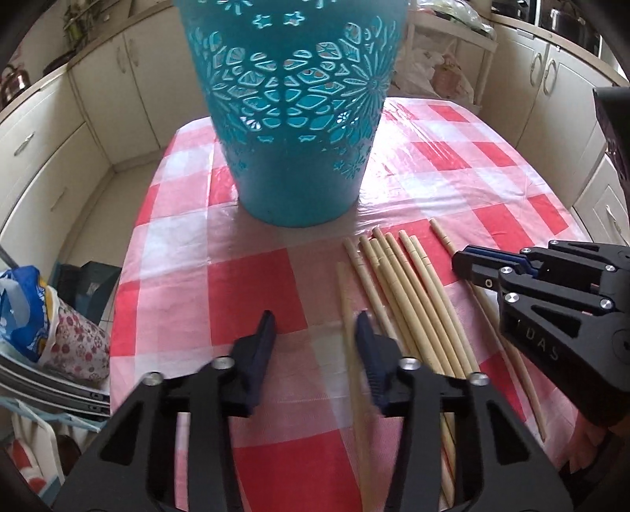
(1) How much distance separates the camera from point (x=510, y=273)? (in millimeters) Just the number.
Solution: 94
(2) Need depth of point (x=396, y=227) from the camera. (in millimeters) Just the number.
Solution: 171
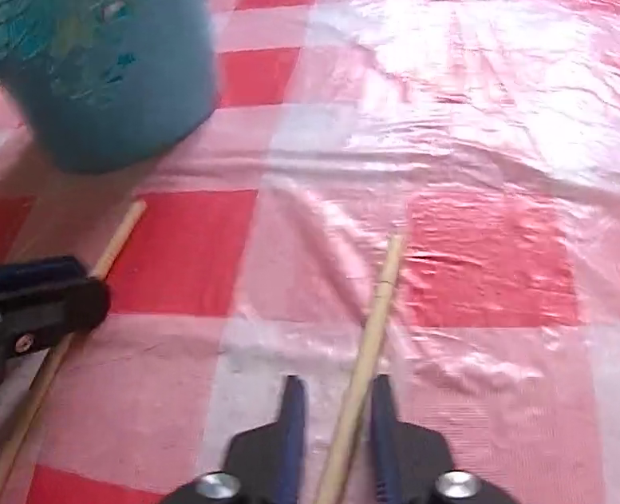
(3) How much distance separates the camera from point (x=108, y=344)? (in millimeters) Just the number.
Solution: 152
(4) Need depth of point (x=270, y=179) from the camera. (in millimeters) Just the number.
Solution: 190
